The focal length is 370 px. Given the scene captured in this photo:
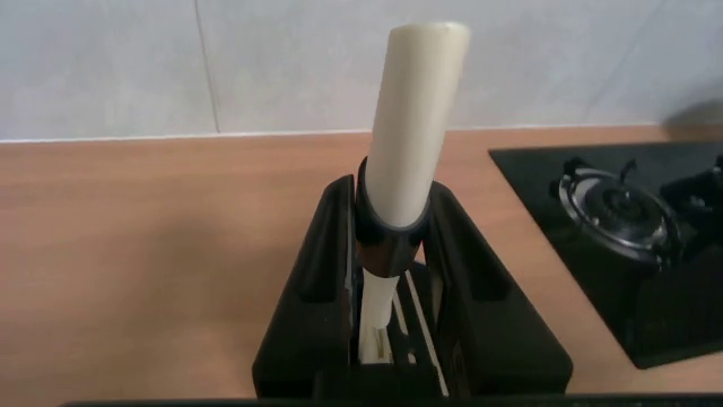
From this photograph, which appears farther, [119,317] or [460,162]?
[460,162]

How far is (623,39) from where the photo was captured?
60.6 centimetres

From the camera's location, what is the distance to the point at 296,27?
561 millimetres

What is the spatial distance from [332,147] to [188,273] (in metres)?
0.338

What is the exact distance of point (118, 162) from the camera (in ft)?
1.840

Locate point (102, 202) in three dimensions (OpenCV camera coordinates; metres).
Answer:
(-0.361, -0.005, 0.505)

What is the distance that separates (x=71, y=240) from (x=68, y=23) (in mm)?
299

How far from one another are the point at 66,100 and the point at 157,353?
44.4 centimetres

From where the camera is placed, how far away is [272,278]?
482mm

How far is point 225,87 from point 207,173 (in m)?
0.150

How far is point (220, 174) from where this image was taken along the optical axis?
589 millimetres

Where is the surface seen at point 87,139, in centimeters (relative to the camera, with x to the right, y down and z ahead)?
(-43.9, -10.7, 58.0)

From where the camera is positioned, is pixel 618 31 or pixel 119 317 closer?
pixel 119 317

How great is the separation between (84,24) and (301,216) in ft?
1.315

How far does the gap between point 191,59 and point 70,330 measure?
0.406 m

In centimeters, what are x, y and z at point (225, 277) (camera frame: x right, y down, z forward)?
(-17.5, 9.1, 47.0)

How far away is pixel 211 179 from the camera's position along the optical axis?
0.579 metres

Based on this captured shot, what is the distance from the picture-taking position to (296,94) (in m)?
0.649

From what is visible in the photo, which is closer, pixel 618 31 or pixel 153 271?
pixel 153 271

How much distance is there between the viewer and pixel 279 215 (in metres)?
0.556

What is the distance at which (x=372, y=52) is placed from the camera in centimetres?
60.7
